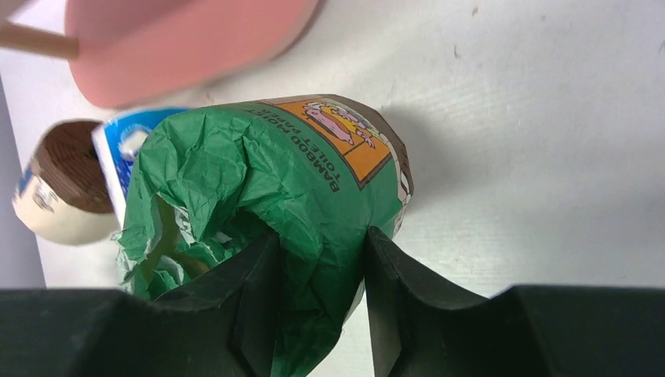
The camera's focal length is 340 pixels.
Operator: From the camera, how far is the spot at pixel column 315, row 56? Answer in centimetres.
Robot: The spot at pixel column 315, row 56 sits about 29.7 centimetres away.
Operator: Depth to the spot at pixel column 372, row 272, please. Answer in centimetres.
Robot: About 11.1 centimetres.
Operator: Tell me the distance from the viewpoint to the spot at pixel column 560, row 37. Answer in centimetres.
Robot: Somewhere near 21.1 centimetres.
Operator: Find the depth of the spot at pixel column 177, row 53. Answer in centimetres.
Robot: I'd say 34.3 centimetres.
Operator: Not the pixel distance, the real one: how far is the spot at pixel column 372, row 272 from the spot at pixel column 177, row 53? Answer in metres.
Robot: Roughly 0.330 metres.
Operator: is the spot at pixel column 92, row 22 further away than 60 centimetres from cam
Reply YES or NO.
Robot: NO
